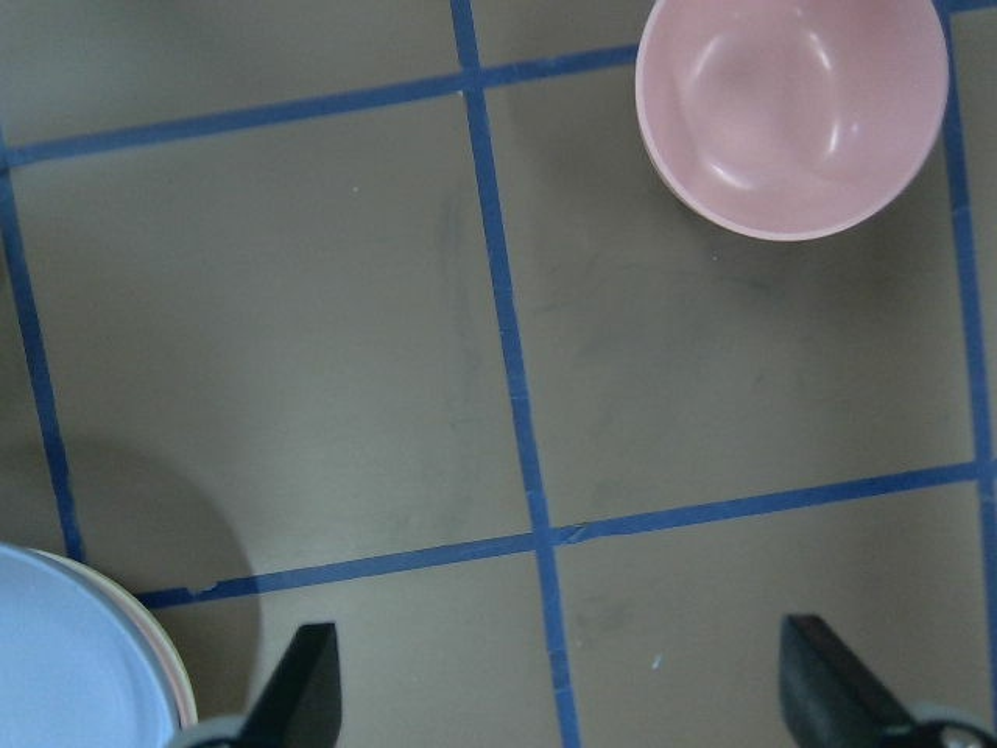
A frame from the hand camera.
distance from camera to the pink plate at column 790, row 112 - 36 cm
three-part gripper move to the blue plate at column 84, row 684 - left by 23 cm, down by 13 cm, forward by 21 cm
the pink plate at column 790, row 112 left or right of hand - right
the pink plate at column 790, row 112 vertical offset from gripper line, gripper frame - up by 17 cm
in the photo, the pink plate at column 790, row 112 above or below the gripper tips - above
